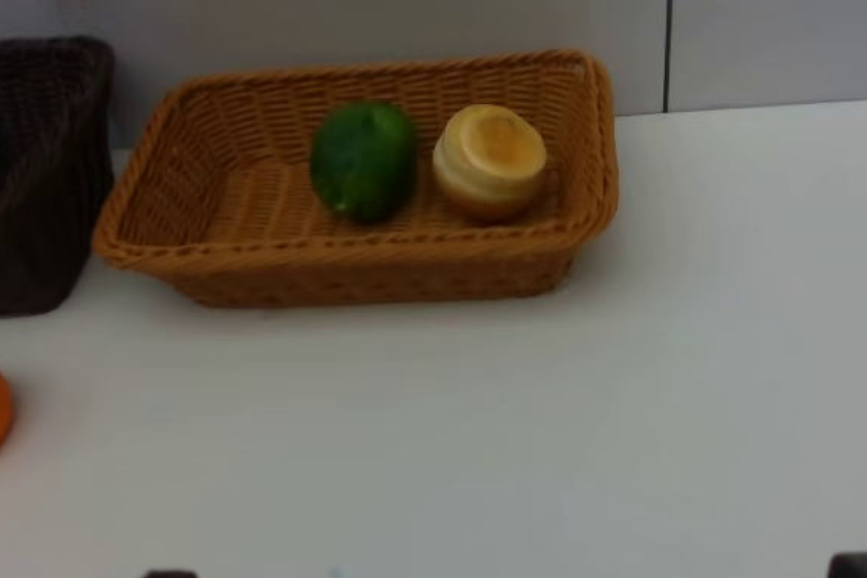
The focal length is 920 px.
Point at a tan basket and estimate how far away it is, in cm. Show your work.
Position in the image: (360, 262)
Edges: (106, 205), (618, 168)
Size in the image = √((618 - 106)² + (205 - 168)²) = 513 px
Real size ≈ 29.2 cm
Distance = focal length · real size / size in the image = 920 · 29.2 / 513 = 52.4 cm
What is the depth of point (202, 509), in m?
0.469
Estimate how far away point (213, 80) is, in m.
0.623
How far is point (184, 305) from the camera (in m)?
0.580
